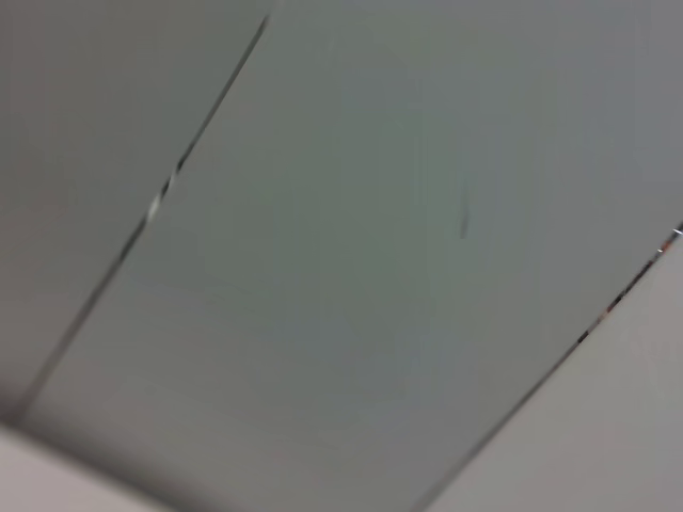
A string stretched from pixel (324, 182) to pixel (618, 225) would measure 280 mm.
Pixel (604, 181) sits 595 mm from the camera.
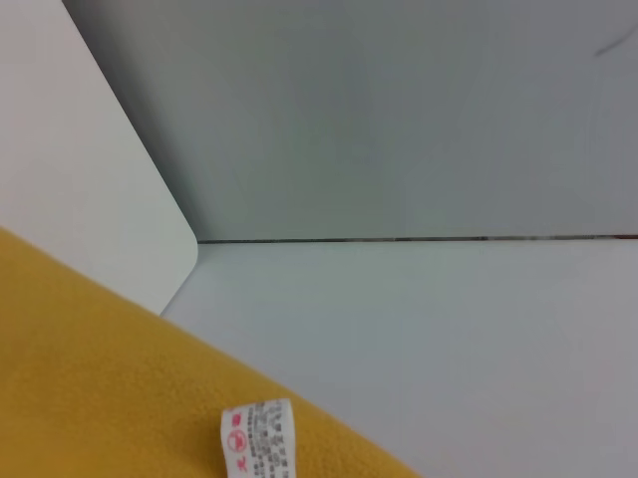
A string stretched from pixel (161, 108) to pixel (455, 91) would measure 295 mm.
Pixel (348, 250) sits 644 mm from the camera.
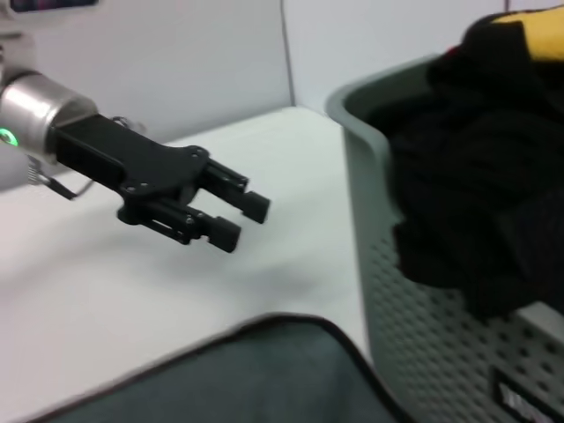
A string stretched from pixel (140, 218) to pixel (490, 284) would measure 243 mm.
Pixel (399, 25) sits 650 mm from the camera.
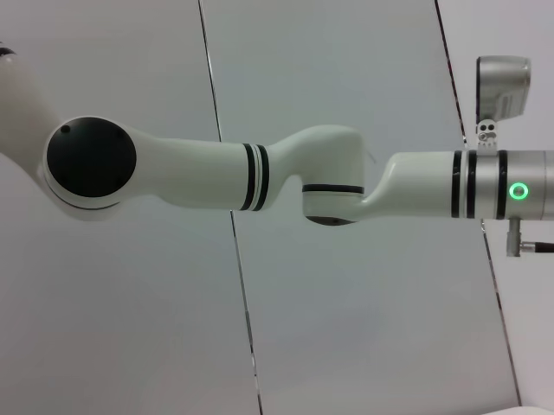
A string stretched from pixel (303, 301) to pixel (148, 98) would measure 388 mm.
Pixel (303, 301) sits 811 mm from the camera.
